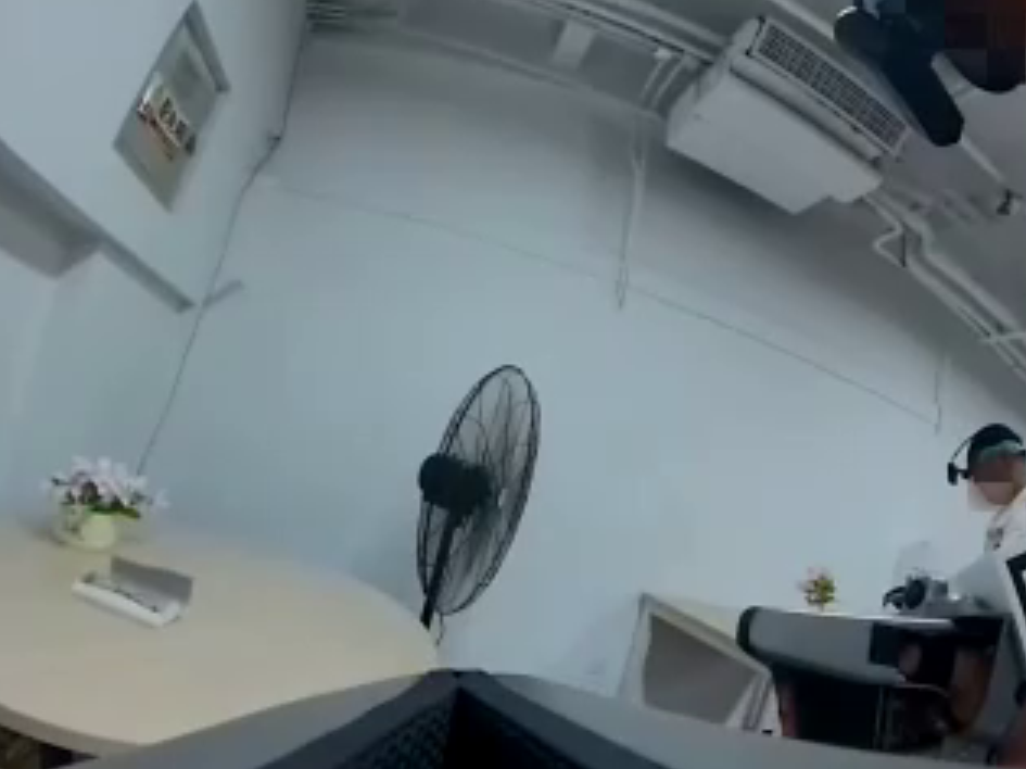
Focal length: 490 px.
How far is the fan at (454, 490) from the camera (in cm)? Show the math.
Real span: about 35.6 cm
Endpoints: (417, 478), (519, 512)
Span in pixels = sqrt((519 - 417)^2 + (512 - 478)^2) = 108 px
Depth = focal length * real span / span in pixels = 490 * 35.6 / 108 = 161.5 cm
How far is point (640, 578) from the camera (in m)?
2.262
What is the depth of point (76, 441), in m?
1.375
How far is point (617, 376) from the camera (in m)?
2.264
